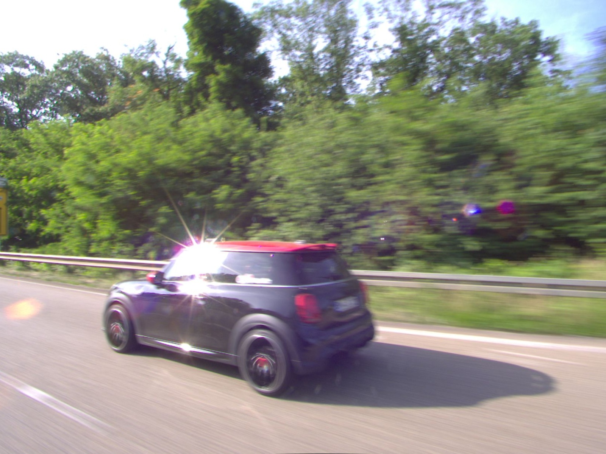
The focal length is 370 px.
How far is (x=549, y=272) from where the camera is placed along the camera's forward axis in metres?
8.69

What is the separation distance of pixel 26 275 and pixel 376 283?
49.7ft

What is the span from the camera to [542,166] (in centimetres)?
1041

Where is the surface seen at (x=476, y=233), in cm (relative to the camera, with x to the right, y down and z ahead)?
(539, 19, 1130)

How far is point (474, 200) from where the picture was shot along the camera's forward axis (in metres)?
11.0

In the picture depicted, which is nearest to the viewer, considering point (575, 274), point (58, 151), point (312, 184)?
point (575, 274)

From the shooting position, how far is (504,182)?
10.9 meters

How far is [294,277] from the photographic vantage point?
3.60 m

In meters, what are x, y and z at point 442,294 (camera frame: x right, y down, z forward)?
(2.67, 1.23, 6.96)

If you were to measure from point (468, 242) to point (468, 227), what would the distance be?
2.11 feet

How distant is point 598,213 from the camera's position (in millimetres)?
9411

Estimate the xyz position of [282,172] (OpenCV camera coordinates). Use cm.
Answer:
(-78, -203, 1451)

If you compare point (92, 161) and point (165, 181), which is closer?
point (165, 181)

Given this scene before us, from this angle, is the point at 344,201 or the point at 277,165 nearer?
the point at 344,201

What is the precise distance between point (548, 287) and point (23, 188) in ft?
95.7

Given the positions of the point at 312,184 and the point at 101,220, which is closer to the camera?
the point at 312,184

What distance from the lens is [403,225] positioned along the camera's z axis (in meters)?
12.0

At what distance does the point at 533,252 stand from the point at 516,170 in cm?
269

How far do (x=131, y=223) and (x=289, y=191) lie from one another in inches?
284

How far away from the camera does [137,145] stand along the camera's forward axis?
50.6ft

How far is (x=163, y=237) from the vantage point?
14692 millimetres

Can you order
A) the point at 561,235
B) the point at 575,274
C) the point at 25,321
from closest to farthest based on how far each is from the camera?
the point at 25,321
the point at 575,274
the point at 561,235

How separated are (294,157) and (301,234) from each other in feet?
8.95
